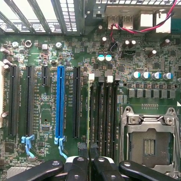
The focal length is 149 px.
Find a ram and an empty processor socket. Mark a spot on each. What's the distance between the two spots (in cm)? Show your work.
Ram: at (90, 113), depth ≈ 19.2 cm
Empty processor socket: at (148, 145), depth ≈ 18.9 cm
Offset in the image plane ≈ 8.5 cm
Depth offset = 19.2 − 18.9 = 0.3 cm
Distance = √(offset in the image plane² + depth offset²) = √(8.5² + 0.3²) = 8.5 cm
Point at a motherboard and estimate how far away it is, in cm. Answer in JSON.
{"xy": [47, 124], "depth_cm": 19.5}
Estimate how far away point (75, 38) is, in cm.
19.7
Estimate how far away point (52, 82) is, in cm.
19.6
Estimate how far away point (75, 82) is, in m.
0.19
